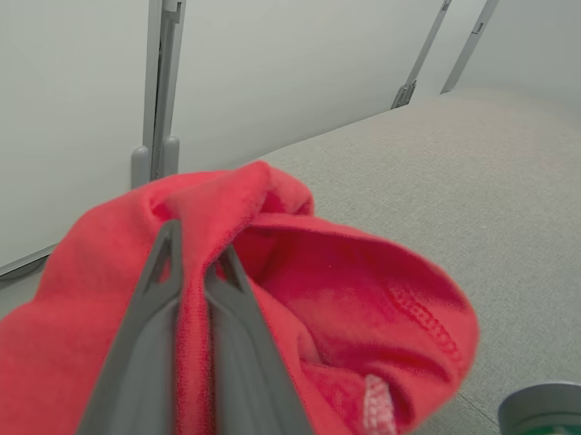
* **depth at the surface at 360,195:** 53.9 centimeters
* **the surface at 551,62 distance from viewpoint:** 122.5 centimeters
* **depth of the surface at 193,137:** 82.0 centimeters
* **estimated depth of the surface at 282,62:** 90.2 centimeters
* **deeper of the surface at 498,98 and the surface at 469,15:** the surface at 469,15
